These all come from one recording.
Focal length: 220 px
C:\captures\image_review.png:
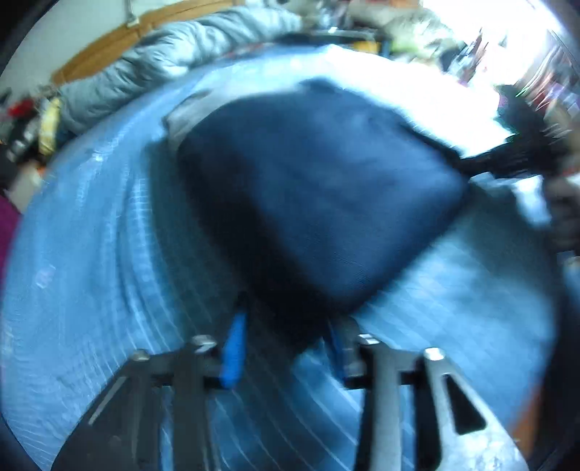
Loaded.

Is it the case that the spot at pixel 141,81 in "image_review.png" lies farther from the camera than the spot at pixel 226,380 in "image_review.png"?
yes
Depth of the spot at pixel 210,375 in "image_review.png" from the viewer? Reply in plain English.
Relative to the camera, the spot at pixel 210,375 in "image_review.png" sits at a depth of 2.6 inches.
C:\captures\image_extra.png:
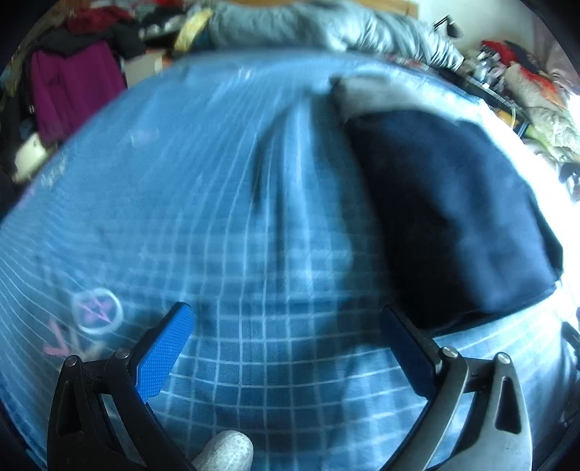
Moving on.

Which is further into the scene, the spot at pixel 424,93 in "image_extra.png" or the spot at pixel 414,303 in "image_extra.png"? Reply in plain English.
Between the spot at pixel 424,93 in "image_extra.png" and the spot at pixel 414,303 in "image_extra.png", the more distant from the lens is the spot at pixel 424,93 in "image_extra.png".
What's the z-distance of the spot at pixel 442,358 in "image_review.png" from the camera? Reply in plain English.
The image puts the spot at pixel 442,358 in "image_review.png" at a depth of 2.5 inches.
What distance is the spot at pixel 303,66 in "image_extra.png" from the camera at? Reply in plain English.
Relative to the camera, the spot at pixel 303,66 in "image_extra.png" sits at a depth of 18.4 inches.
